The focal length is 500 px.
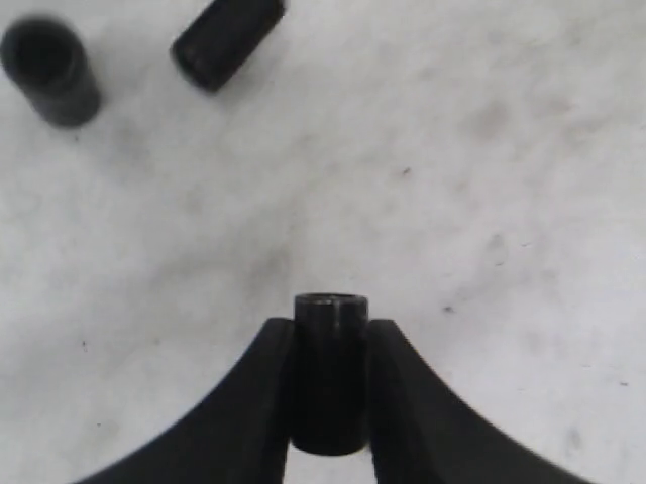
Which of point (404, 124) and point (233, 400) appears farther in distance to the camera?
point (404, 124)

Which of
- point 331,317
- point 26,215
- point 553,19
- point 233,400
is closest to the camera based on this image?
point 233,400

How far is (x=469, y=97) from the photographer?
191 millimetres

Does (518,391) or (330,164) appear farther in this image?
(518,391)

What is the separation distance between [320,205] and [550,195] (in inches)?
3.92

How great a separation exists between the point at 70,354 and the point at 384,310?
0.105 metres

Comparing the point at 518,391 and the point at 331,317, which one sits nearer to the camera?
the point at 331,317

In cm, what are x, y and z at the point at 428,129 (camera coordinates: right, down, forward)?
(3.9, -3.4, 18.7)

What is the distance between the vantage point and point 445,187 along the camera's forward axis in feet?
0.626

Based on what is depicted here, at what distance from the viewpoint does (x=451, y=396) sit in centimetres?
8.3

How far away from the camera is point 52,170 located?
5.85 inches

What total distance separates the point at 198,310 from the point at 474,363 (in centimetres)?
11.0

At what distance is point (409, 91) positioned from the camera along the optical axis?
183mm

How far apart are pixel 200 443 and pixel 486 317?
155 mm

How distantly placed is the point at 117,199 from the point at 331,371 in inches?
3.55

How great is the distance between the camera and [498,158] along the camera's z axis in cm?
19.7

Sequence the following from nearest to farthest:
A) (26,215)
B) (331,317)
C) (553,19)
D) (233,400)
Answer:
1. (233,400)
2. (331,317)
3. (26,215)
4. (553,19)

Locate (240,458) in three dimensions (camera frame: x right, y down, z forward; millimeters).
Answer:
(-11, 30, 64)

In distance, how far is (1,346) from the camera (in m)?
0.147

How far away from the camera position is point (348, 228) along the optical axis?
179mm

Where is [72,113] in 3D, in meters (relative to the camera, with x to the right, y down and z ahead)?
(-0.069, -0.030, 0.139)

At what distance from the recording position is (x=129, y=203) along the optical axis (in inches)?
6.13

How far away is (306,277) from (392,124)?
0.064 m
